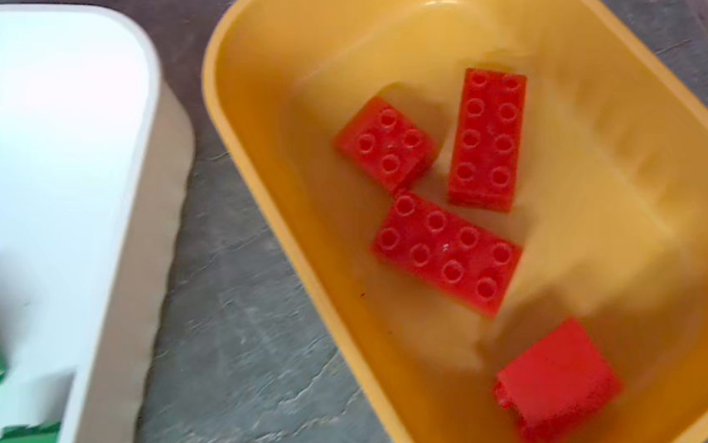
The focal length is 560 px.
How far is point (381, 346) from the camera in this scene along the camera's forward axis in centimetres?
24.6

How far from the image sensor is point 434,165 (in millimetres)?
285

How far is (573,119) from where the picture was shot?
0.897 feet

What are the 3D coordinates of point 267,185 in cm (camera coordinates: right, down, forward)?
(-3.4, -1.5, 23.6)

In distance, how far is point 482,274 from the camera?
0.804 ft

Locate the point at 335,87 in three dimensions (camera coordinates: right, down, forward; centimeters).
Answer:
(-0.9, -7.0, 30.5)

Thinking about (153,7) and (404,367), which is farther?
(153,7)

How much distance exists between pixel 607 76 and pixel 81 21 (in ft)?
0.817

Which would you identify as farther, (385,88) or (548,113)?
(385,88)

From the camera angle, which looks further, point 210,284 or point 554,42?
point 210,284

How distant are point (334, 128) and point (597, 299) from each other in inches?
6.05

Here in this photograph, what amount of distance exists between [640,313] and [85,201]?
0.934ft

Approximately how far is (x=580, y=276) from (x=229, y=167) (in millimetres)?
189

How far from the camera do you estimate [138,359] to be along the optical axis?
0.266m

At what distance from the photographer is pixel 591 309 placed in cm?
25.0

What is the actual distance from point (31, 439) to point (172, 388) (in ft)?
0.181

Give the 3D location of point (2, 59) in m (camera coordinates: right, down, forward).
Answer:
(-0.180, -0.081, 0.308)

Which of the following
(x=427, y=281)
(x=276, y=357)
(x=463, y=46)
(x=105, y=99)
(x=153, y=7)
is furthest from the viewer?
(x=153, y=7)

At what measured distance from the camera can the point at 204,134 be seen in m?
0.320

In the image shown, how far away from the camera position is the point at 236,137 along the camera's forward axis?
0.239 metres

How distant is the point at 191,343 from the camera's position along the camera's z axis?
0.287m

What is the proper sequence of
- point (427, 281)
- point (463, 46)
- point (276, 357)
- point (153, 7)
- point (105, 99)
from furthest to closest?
point (153, 7) > point (105, 99) > point (463, 46) > point (276, 357) > point (427, 281)

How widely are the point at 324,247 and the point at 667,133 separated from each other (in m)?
0.160
